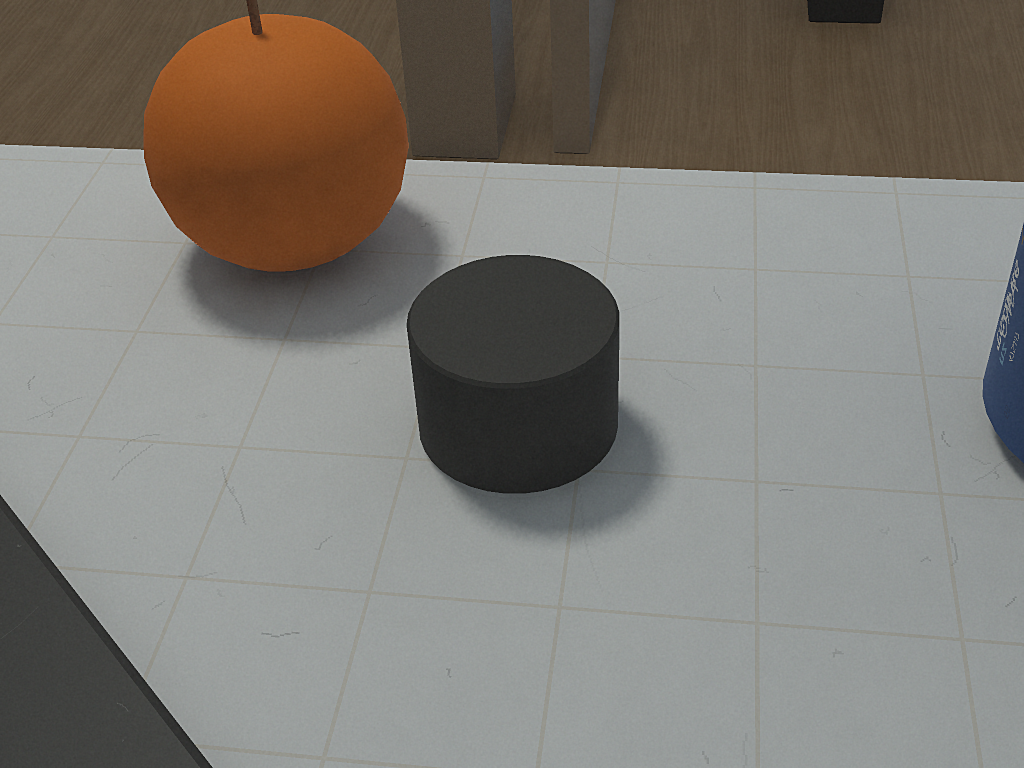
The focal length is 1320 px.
Taking the cylinder at (515, 372) as the reference, the point at (361, 98) is farther away by 5.1 centimeters.
Between the point at (613, 2) and the point at (610, 428), the one lying at greater depth is the point at (613, 2).
For the point at (431, 365) versus the point at (157, 60), closer to the camera is the point at (431, 365).
Out of the point at (891, 628) and the point at (361, 11), closest to the camera is the point at (891, 628).
